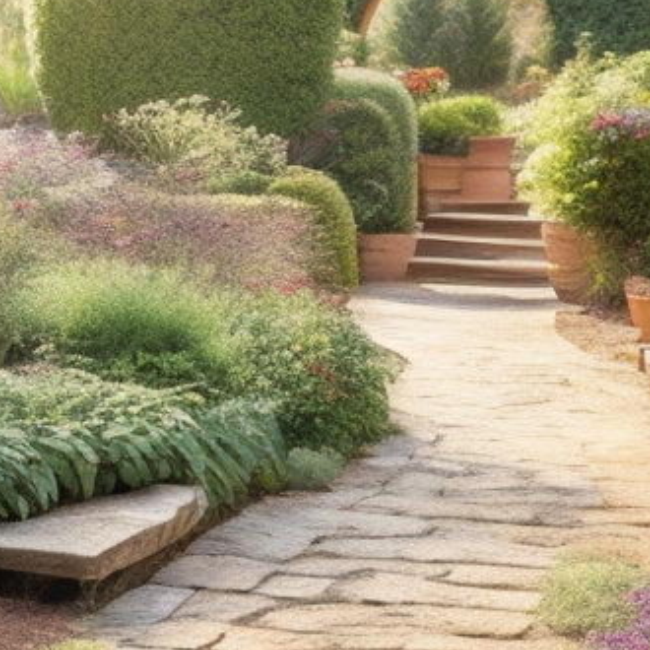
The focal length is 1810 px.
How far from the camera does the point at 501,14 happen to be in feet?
75.9

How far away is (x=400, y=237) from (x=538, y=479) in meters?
7.39

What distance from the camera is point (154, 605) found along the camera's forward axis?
5.91m

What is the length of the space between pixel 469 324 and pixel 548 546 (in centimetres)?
614

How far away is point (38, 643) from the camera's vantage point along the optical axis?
5409 mm

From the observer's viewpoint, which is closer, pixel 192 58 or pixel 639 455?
pixel 639 455

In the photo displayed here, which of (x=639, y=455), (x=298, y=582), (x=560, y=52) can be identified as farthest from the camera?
(x=560, y=52)

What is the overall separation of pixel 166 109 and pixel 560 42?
7.34 m

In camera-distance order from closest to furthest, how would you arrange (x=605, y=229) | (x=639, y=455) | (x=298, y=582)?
(x=298, y=582), (x=639, y=455), (x=605, y=229)

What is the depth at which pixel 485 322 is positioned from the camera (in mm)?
12884

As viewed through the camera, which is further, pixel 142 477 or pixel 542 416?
pixel 542 416

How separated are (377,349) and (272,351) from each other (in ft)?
3.71

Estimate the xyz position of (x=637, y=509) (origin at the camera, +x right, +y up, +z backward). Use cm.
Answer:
(125, -74, -729)

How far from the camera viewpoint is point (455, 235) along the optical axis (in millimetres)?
16739

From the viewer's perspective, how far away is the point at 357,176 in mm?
14826

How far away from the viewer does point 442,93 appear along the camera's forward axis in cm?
2010

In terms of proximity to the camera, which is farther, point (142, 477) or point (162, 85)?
point (162, 85)

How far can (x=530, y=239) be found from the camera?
16.5 meters

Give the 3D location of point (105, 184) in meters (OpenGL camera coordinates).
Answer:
(-1.30, 0.83, -10.68)

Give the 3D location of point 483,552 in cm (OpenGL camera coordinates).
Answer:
(58, -83, -658)

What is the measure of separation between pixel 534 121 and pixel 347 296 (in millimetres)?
2545

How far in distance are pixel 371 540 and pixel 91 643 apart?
67.8 inches

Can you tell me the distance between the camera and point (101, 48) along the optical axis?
552 inches
